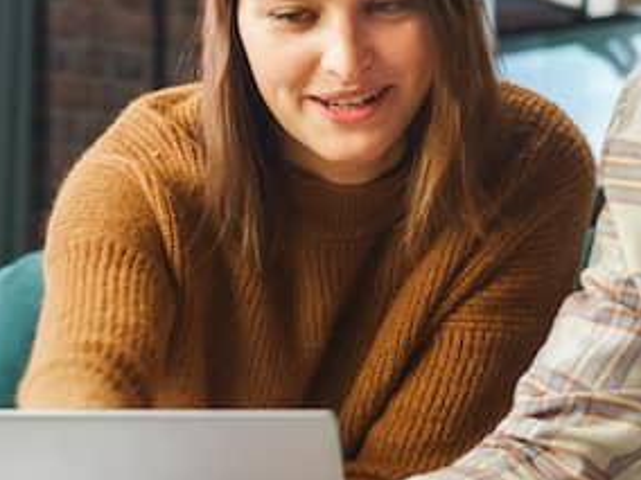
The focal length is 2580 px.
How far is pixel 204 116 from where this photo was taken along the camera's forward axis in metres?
2.21

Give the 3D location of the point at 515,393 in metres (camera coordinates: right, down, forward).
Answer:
(0.15, 0.12, 2.04)

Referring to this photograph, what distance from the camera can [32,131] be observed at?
5125mm

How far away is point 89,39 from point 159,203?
311 cm

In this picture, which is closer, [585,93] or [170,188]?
[170,188]

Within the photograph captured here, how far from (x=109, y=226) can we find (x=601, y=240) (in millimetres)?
426

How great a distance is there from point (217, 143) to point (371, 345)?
0.71 feet

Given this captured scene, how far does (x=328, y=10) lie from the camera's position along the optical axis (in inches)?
83.5

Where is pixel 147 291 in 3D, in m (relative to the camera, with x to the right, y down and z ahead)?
(-0.14, 0.04, 2.12)

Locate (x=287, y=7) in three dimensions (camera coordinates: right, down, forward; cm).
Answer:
(-3, -19, 214)

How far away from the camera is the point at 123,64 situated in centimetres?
531

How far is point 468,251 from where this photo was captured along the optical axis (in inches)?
84.1

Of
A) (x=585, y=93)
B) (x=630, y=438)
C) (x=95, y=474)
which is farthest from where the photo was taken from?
(x=585, y=93)

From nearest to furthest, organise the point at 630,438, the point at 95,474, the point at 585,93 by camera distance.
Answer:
the point at 95,474, the point at 630,438, the point at 585,93

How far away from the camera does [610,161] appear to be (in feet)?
6.56

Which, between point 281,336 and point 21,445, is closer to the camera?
point 21,445

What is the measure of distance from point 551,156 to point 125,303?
15.4 inches

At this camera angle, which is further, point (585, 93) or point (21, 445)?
point (585, 93)

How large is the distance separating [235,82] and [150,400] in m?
0.29

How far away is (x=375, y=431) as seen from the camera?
83.7 inches

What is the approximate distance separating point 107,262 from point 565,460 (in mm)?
458

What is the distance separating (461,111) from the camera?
83.6 inches

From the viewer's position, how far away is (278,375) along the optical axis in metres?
2.19
